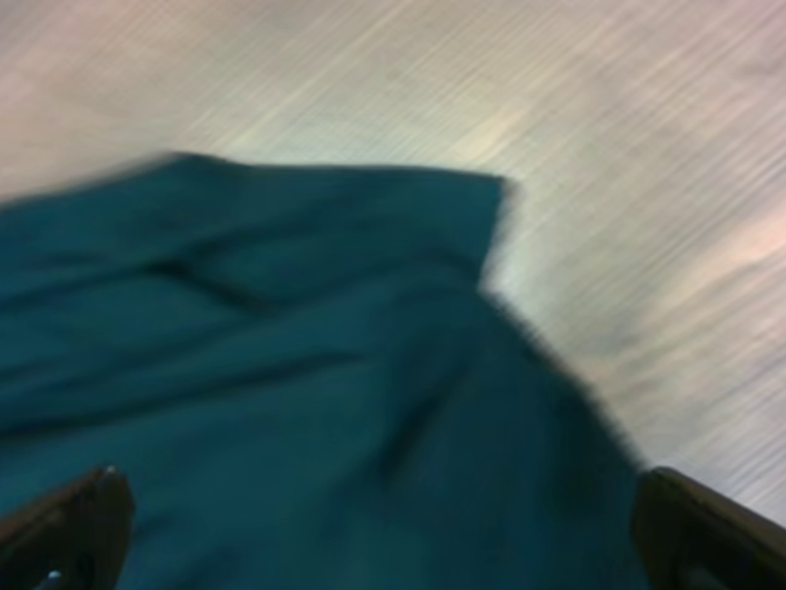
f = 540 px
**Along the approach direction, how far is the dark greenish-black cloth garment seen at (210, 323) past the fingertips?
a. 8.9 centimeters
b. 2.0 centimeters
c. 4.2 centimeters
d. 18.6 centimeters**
d

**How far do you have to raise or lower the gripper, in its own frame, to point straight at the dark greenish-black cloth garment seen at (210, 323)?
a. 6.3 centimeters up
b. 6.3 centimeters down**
b

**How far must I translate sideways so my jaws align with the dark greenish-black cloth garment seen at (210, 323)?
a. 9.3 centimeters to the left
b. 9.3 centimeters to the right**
a

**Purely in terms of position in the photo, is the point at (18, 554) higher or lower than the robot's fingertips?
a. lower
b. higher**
a

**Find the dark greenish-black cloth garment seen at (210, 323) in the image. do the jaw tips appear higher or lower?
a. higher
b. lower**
b

